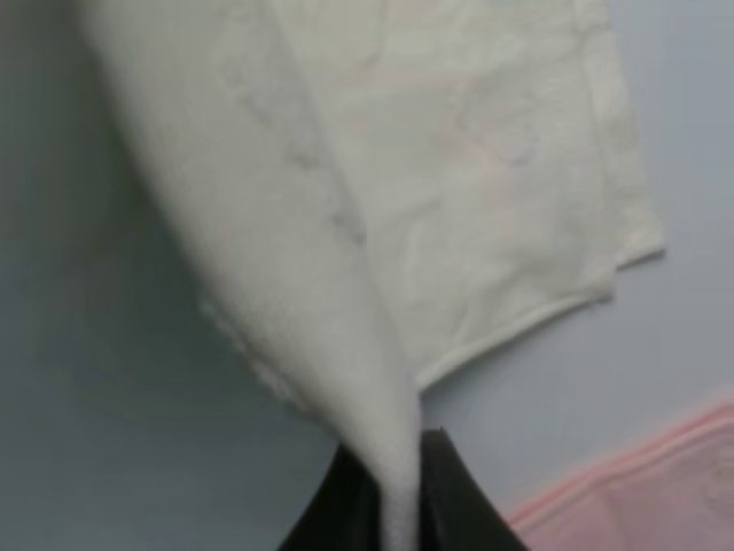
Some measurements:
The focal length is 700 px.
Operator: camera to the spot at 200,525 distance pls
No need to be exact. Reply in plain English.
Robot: Around 0.24 m.
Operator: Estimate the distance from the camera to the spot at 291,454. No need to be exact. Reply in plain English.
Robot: That's 0.25 m.
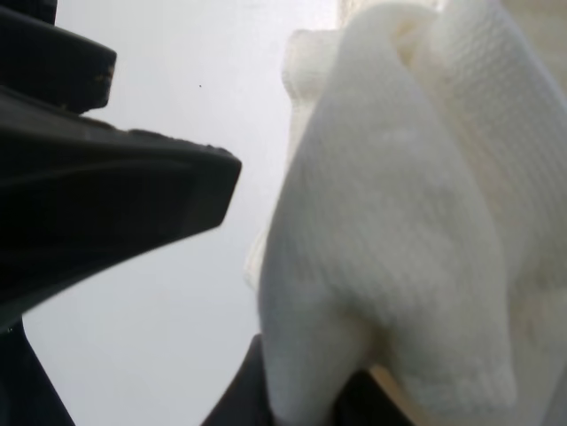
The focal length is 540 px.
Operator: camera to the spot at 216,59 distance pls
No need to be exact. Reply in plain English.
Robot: Around 0.24 m.
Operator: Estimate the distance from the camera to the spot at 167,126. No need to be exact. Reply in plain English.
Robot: That's 0.28 m.
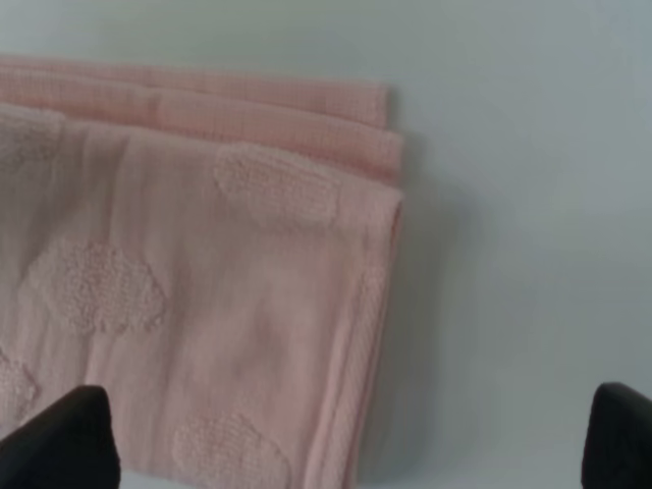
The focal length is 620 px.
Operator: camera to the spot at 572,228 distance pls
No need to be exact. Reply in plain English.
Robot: Around 0.20 m.
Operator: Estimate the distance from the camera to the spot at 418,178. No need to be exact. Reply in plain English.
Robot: That's 0.20 m.
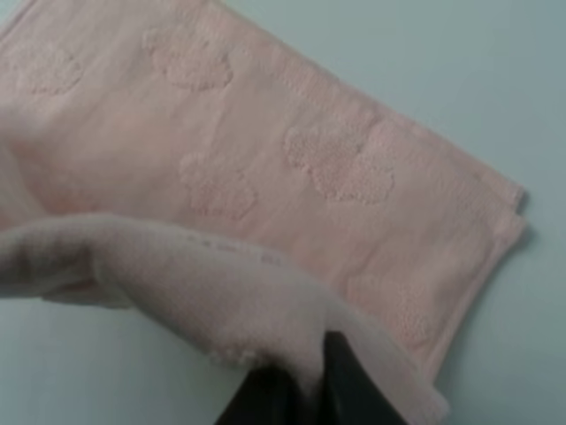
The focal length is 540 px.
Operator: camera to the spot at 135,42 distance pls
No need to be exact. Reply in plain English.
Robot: Around 0.25 m.
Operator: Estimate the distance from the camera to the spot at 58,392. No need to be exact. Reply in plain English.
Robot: That's 0.21 m.
